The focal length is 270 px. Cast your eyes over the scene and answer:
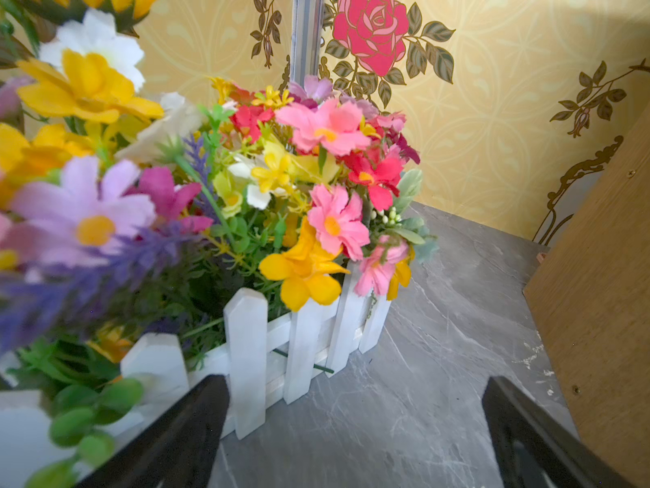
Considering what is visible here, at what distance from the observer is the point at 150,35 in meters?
0.25

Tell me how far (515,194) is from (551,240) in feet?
0.35

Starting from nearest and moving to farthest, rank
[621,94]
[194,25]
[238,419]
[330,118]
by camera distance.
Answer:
1. [330,118]
2. [238,419]
3. [194,25]
4. [621,94]

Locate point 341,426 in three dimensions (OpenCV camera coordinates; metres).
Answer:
(0.013, 0.123, 0.198)

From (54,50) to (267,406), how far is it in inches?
8.08

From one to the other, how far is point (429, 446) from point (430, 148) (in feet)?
1.37

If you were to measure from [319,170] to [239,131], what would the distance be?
4.8cm

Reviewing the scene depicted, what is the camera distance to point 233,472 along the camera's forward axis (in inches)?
6.90

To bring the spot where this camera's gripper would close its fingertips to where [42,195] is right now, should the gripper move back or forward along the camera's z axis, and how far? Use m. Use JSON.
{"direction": "back", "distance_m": 0.026}

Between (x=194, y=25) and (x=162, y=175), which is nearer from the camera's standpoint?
(x=162, y=175)

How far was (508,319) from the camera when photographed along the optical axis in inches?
11.66

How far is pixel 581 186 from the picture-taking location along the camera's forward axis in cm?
40.1

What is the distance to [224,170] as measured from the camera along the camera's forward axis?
112 millimetres

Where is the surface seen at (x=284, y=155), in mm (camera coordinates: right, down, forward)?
(-14, -30, 101)

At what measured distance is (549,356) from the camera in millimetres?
259

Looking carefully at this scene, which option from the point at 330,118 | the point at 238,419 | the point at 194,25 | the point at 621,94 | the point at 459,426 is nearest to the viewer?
the point at 330,118

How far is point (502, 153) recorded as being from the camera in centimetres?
42.4

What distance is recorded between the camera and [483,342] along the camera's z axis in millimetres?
267

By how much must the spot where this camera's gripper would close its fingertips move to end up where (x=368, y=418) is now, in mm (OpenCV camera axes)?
(24, 74, 108)

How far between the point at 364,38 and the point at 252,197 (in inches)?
17.57

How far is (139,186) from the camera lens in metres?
0.08

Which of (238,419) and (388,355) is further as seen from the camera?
(388,355)

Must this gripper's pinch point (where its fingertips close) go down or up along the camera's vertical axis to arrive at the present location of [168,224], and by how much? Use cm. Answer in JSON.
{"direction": "up", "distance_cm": 5.3}

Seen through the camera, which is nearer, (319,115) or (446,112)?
(319,115)

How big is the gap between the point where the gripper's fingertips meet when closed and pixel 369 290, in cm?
4.3

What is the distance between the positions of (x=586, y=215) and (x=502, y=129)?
21.1 cm

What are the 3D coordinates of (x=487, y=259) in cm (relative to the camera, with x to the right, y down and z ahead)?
(24.3, 2.1, 38.3)
